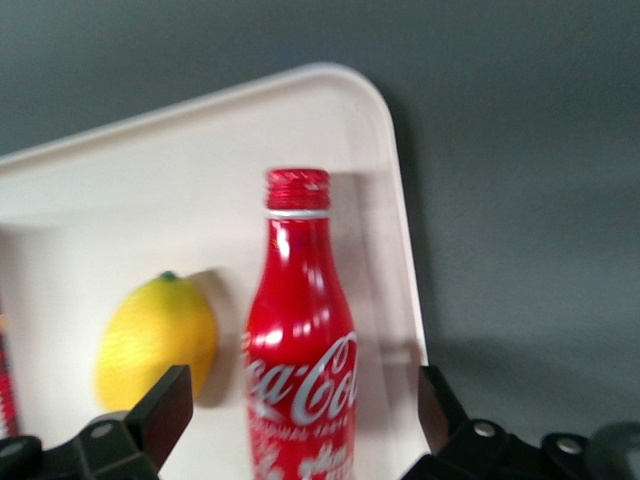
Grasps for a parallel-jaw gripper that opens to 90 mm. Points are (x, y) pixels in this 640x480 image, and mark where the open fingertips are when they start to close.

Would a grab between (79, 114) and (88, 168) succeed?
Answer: Yes

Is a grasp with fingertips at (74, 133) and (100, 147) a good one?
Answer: No

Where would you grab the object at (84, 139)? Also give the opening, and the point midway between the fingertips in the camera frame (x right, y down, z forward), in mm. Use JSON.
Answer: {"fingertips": [[82, 119], [90, 162]], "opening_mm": 29, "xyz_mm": [-160, -67, 257]}

